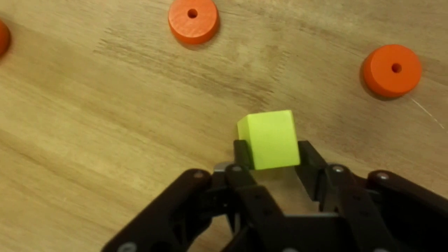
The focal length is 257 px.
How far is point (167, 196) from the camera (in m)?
0.104
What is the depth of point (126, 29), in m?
0.195
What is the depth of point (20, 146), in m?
0.183
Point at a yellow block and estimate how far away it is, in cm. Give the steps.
Position in the image: (272, 134)
Edges: (264, 112), (272, 168)
Size in pixels = √((272 − 264)² + (168 − 112)²) = 57 px
Actual size ≈ 3.3 cm
Depth = focal length × actual size ÷ size in pixels = 257 × 3.3 ÷ 57 = 14.9 cm
